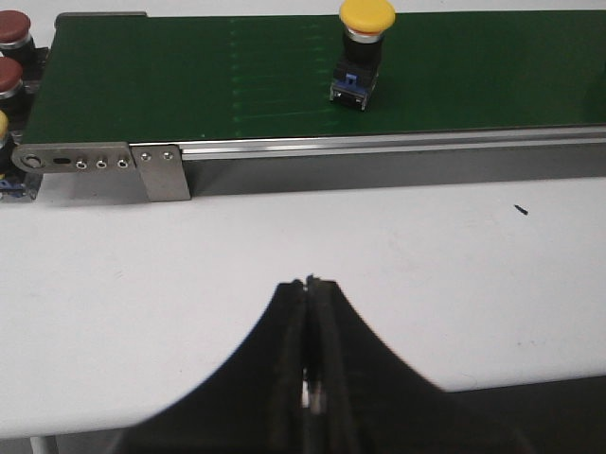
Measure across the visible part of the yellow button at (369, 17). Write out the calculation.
Physical size ≈ 3.7 cm
Endpoints: (340, 17), (395, 17)
Apparent size = 395 - 340 = 55 px
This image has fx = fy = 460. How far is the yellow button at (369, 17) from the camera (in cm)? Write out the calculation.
Depth = focal length * physical size / apparent size = 460 * 3.7 / 55 = 30.9 cm
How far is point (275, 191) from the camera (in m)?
0.403
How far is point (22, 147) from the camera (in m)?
0.325
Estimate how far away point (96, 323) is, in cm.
33.0
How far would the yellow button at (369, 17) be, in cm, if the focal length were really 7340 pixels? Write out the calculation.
Depth = focal length * physical size / apparent size = 7340 * 3.7 / 55 = 493.8 cm
